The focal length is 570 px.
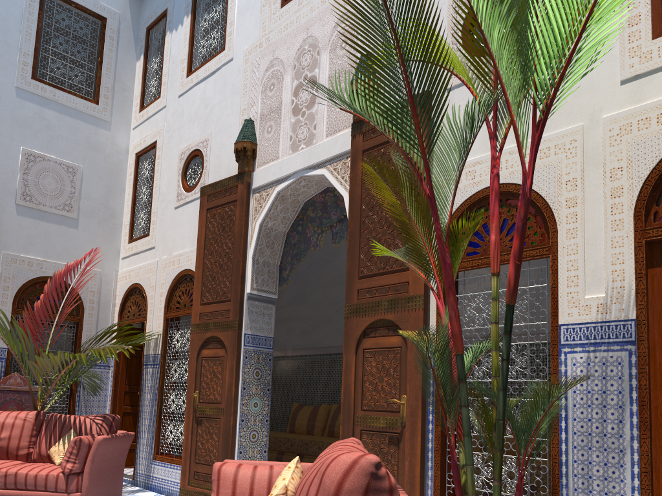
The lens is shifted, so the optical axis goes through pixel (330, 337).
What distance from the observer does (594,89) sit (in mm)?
2487

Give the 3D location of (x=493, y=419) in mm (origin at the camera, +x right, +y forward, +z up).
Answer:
(561, 1954, -284)

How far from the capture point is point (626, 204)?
233 centimetres

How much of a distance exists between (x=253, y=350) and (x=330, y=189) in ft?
4.26

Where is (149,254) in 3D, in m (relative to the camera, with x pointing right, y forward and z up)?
(-1.74, 5.43, 0.80)

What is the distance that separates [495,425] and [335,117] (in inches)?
99.3

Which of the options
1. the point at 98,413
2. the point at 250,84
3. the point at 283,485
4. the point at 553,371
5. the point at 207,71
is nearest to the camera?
the point at 283,485

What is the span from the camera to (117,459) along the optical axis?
3973 millimetres

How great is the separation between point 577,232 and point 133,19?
18.8 feet

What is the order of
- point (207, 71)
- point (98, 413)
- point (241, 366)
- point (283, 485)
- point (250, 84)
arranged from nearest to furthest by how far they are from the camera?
point (283, 485) < point (241, 366) < point (250, 84) < point (207, 71) < point (98, 413)

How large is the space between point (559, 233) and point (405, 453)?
1.30 meters

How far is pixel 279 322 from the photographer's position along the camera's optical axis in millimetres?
7571

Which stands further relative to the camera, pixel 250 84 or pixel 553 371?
pixel 250 84

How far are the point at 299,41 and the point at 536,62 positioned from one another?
2862mm

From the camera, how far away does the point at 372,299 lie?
3199 millimetres

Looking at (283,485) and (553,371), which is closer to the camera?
(283,485)

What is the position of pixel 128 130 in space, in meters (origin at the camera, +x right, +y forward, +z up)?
(-2.16, 6.05, 2.21)

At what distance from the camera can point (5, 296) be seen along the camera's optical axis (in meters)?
5.12

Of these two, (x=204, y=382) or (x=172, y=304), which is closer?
(x=204, y=382)

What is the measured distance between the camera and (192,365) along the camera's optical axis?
4.42m

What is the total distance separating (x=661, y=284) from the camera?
2.23 meters

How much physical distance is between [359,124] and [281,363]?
14.5 ft

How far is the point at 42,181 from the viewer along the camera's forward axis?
5403 millimetres
